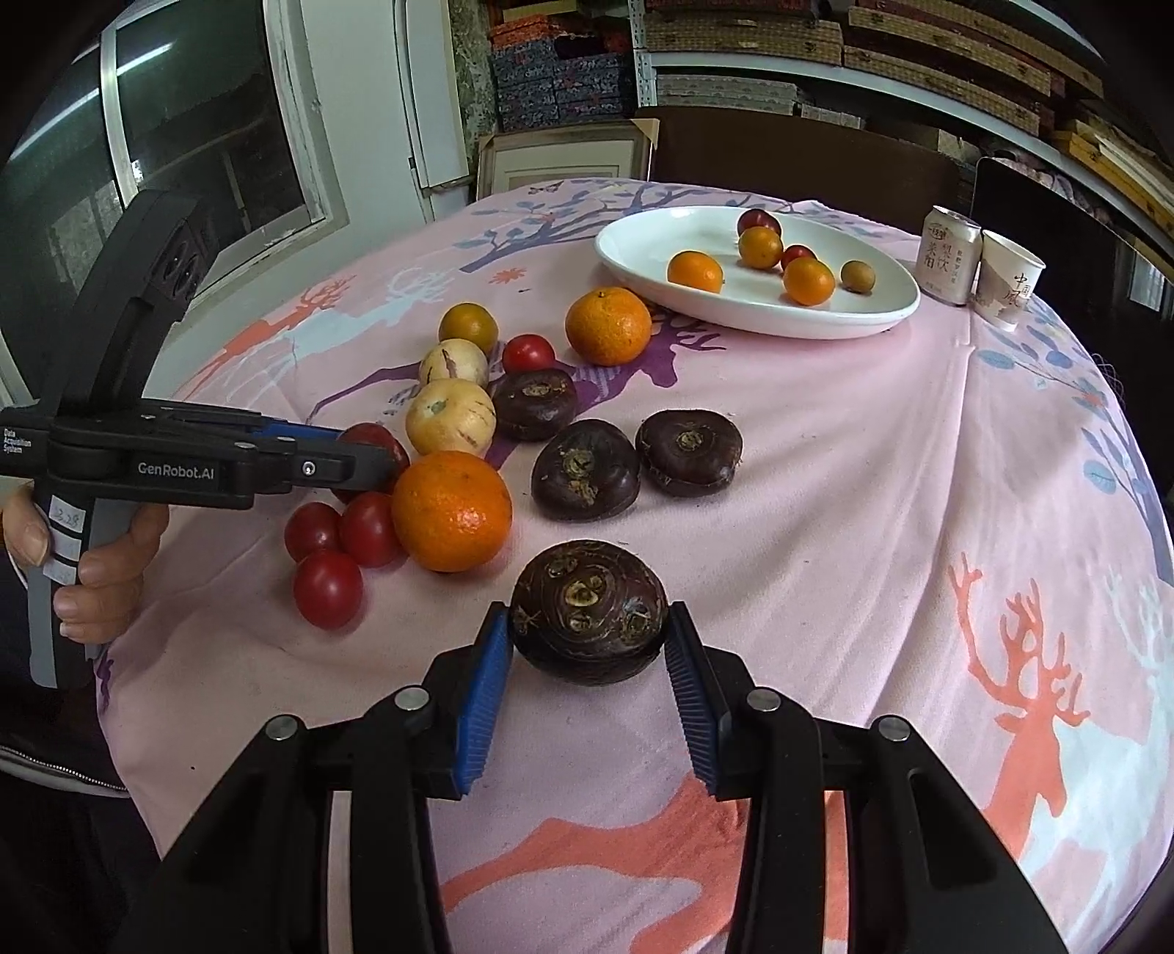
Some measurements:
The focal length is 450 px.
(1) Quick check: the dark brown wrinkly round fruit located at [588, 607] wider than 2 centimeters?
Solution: Yes.
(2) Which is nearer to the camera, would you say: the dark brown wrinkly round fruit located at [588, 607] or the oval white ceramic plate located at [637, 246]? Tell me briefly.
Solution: The dark brown wrinkly round fruit.
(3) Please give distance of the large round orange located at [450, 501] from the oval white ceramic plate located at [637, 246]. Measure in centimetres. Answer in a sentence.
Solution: I get 30.3 centimeters.
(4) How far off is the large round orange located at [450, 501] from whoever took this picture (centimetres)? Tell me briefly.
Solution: Roughly 14.8 centimeters.
